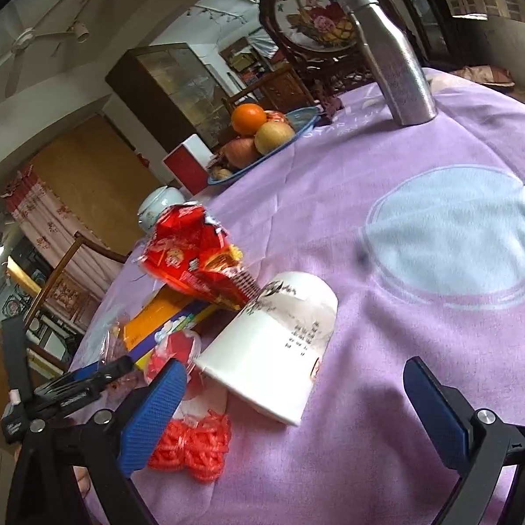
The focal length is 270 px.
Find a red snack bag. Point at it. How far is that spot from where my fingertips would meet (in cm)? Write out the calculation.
Where the fingertips would meet: at (298, 359), depth ≈ 12.9 cm
Red snack bag: at (188, 252), depth ≈ 20.4 cm
Forward = object depth - fingertip depth = 20.4 - 12.9 = 7.5 cm
Right of the fingertips ≈ -8.8 cm
Down from the fingertips ≈ -6.3 cm
Straight-line distance = sqrt(forward^2 + right^2 + down^2) = sqrt(7.5^2 + (-8.8)^2 + (-6.3)^2) = 13.2 cm
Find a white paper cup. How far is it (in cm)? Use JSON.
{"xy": [266, 355], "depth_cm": 13.7}
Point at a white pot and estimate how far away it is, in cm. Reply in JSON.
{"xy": [164, 197], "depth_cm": 58.8}
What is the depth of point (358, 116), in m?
0.42
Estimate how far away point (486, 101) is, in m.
0.23
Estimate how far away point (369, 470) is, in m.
0.10
